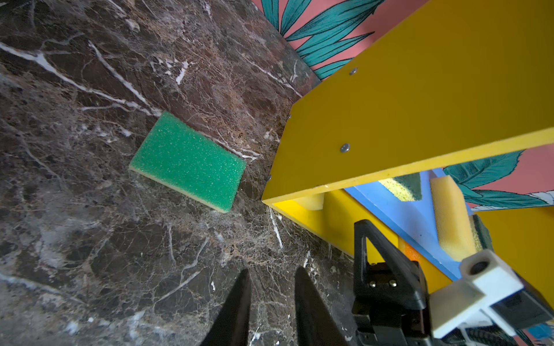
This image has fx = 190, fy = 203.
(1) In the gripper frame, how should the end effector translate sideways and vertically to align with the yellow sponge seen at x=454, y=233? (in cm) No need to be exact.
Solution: 26 cm to the right, 11 cm down.
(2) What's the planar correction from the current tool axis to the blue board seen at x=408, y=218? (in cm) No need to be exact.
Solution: 18 cm to the right, 8 cm down.
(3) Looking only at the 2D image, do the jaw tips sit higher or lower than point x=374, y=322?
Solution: Higher.
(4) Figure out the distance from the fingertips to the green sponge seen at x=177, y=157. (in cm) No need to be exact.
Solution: 17 cm.
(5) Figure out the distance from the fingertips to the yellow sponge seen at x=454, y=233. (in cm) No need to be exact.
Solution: 32 cm.
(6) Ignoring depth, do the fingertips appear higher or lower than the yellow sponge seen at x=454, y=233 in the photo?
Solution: Lower.
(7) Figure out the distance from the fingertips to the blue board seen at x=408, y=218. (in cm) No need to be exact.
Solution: 23 cm.
